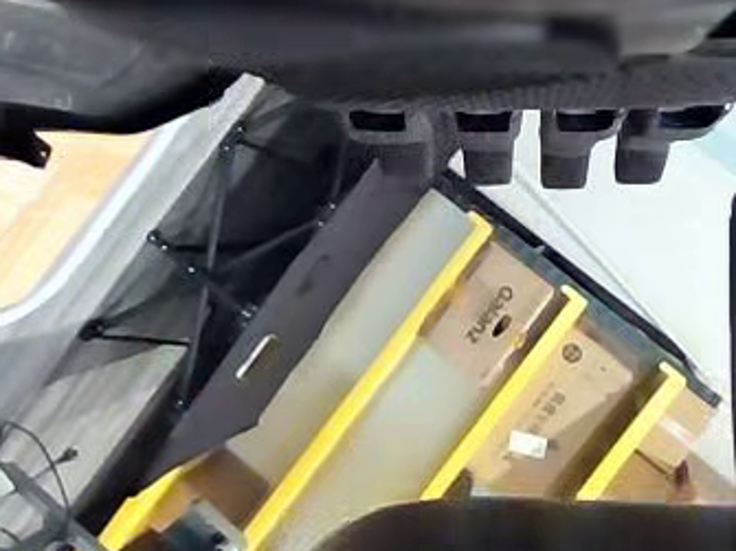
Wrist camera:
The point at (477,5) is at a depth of 5.3 centimeters.
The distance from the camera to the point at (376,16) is 5.7 centimeters.
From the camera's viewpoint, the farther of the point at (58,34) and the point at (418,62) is the point at (58,34).
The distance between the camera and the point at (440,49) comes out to 6.1 centimeters.
